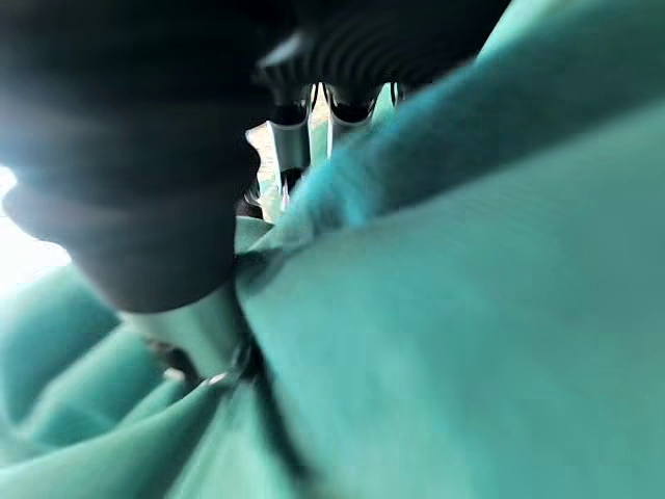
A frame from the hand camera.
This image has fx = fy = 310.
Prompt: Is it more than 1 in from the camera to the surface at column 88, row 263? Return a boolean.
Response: True

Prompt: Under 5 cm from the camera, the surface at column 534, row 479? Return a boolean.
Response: False

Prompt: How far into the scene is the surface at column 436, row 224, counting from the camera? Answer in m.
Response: Roughly 0.072 m.

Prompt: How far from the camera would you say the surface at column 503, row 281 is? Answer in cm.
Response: 6.4 cm from the camera.

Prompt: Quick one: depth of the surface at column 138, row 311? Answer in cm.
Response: About 8.4 cm from the camera.

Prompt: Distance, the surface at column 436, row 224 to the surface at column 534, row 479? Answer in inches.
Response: approx 2.3 in

